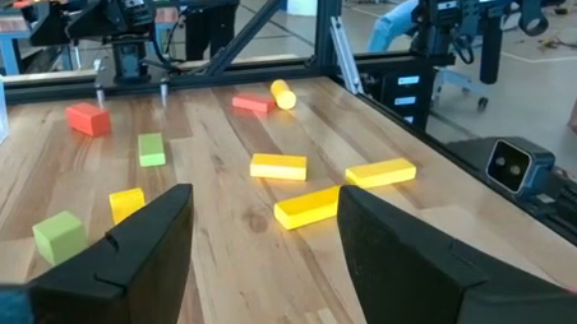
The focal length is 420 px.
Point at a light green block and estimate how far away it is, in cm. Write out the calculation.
Position in the image: (60, 237)
Endpoints: (37, 249), (83, 226)
Span in pixels = sqrt((83 - 37)^2 + (249 - 226)^2) = 51 px
Physical span ≈ 4.1 cm
Depth = focal length * physical span / span in pixels = 420 * 4.1 / 51 = 33.8 cm
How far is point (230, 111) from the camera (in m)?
0.644
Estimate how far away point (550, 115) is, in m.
2.746
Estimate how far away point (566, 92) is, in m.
3.139
